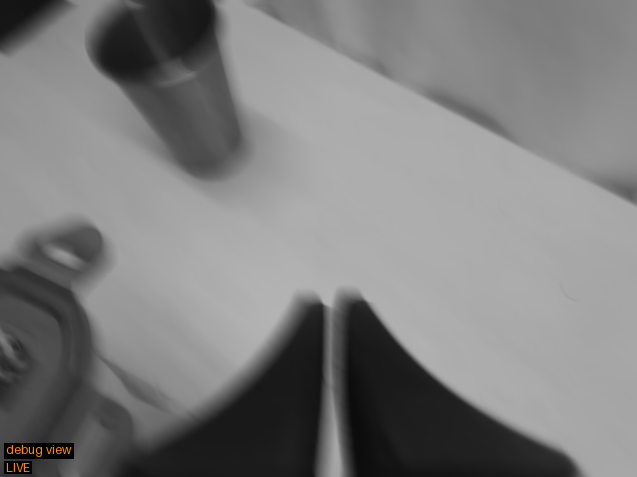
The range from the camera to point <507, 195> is fifteen inches.
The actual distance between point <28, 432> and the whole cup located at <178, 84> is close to nine inches.
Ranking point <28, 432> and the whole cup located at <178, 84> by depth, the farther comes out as the whole cup located at <178, 84>.
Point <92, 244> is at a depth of eight inches.
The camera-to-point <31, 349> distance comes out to seven inches.
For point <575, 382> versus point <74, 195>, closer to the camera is point <575, 382>.
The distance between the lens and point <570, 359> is thirteen inches.
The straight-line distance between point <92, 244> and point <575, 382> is twelve inches.
